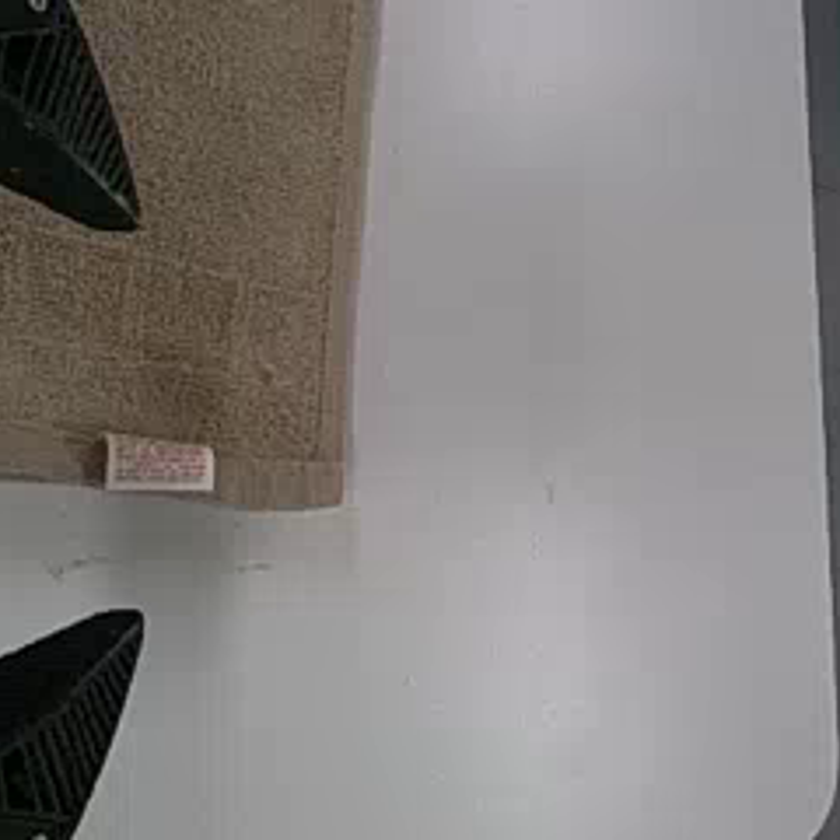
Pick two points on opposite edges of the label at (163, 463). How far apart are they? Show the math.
True span ≈ 2.7 cm
Edges: (106, 463), (215, 463)
Apparent span = 215 - 106 = 109 px
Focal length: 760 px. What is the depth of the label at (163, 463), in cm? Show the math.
Distance from the camera = focal length · true span / apparent span = 760 · 2.7 / 109 = 18.8 cm
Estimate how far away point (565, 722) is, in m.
0.28
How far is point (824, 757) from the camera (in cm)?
34.3
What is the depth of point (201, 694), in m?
0.22
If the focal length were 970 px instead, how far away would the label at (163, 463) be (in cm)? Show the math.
Distance from the camera = focal length · true span / apparent span = 970 · 2.7 / 109 = 24.0 cm
